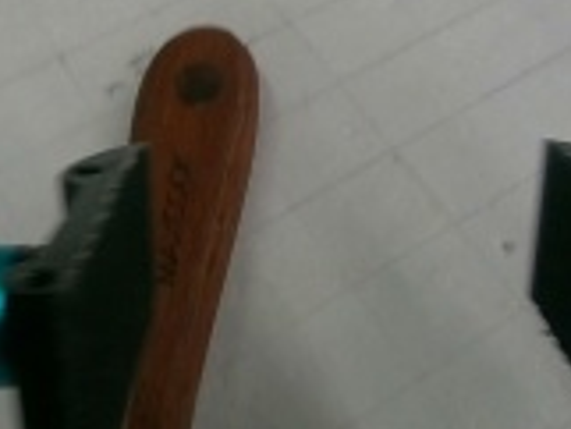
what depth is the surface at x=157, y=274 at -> 12.9 cm
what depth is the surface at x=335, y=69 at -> 16.4 cm
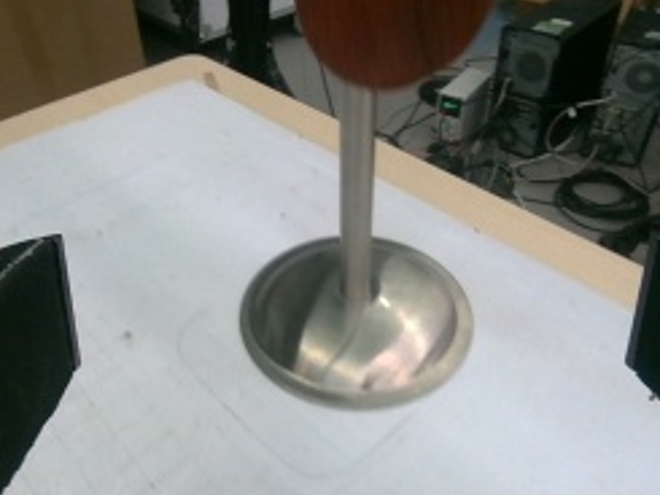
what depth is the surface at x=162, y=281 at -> 40.8 cm
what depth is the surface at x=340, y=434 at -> 31.8 cm
